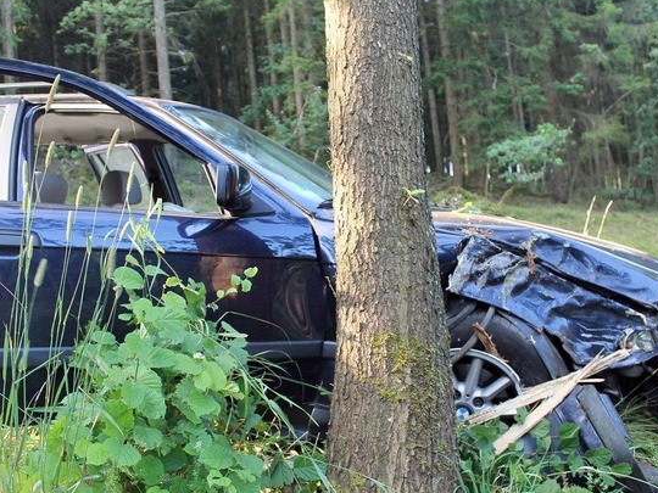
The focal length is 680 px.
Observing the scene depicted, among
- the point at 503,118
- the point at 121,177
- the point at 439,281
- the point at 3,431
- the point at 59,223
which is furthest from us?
the point at 503,118

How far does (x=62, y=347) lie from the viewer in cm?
269

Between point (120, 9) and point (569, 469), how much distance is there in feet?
53.6

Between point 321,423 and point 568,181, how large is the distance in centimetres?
2368

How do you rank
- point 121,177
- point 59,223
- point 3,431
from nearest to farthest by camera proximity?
point 3,431, point 59,223, point 121,177

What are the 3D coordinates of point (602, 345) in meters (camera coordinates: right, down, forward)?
(1.21, 0.44, 3.06)

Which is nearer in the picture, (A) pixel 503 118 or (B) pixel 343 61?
(B) pixel 343 61

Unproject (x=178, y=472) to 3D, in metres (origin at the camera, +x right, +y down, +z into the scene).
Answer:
(-0.46, 0.69, 2.06)

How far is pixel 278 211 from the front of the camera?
9.93ft

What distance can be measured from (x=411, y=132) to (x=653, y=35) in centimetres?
2403

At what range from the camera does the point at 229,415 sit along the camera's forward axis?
85.7 inches

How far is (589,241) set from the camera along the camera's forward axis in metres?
3.49

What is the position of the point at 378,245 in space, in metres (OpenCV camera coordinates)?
(0.16, 0.00, 2.26)

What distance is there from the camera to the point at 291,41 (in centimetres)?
1882

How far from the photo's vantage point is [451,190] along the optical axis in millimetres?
19230

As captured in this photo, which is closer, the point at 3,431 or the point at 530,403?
the point at 3,431

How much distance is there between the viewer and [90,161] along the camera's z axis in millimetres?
5193

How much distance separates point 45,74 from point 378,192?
1642mm

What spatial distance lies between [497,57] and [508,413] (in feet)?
71.3

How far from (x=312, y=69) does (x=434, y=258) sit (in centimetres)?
1579

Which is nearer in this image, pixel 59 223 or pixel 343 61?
pixel 343 61

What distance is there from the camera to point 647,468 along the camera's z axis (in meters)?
2.89

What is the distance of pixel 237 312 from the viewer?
115 inches
